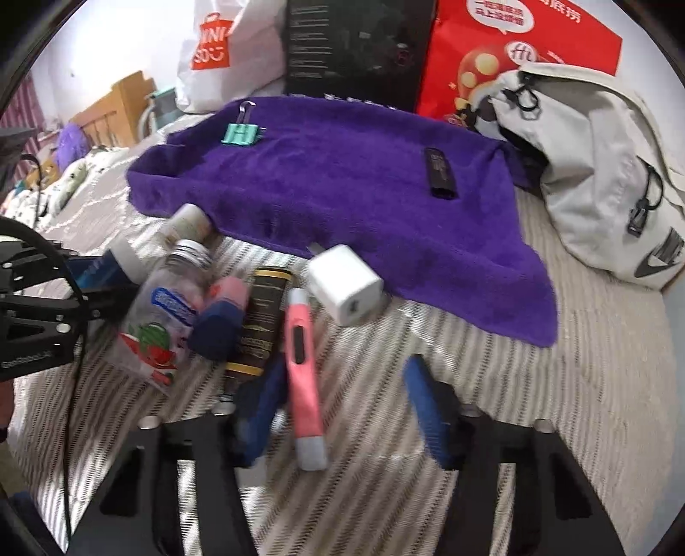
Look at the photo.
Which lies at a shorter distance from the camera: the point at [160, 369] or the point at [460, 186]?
the point at [160, 369]
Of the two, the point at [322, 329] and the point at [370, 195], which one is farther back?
the point at [370, 195]
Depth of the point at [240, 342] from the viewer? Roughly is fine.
~12 cm
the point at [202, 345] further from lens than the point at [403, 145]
no
